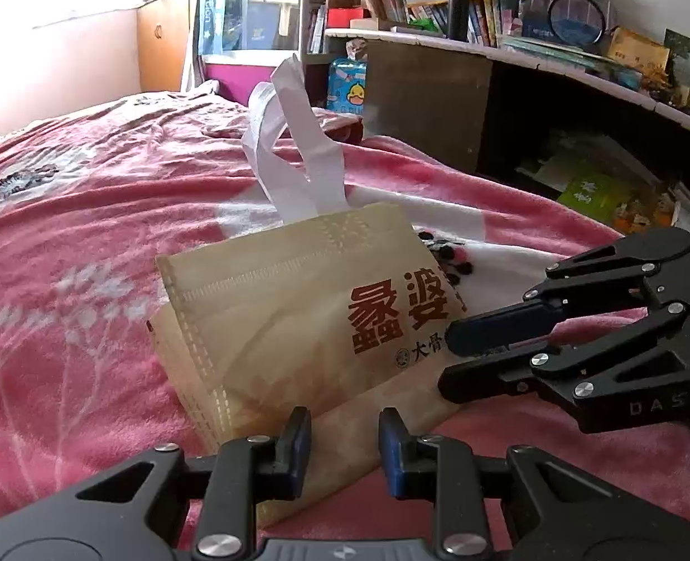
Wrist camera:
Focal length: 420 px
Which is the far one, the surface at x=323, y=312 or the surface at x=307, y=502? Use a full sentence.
Between the surface at x=323, y=312 and the surface at x=307, y=502, the object deeper in the scene is the surface at x=323, y=312.

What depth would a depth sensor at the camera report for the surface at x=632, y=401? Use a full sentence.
The range from the camera to the surface at x=632, y=401 is 4.5 inches.

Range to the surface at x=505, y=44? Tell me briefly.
The depth of the surface at x=505, y=44 is 38.4 inches.

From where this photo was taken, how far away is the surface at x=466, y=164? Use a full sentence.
Along the camera's viewing axis, the surface at x=466, y=164 is 36.7 inches out.

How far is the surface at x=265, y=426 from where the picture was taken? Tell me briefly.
The depth of the surface at x=265, y=426 is 5.8 inches.

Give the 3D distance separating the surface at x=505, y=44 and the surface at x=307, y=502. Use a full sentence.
The segment joining the surface at x=505, y=44 and the surface at x=307, y=502 has a length of 47.9 inches.

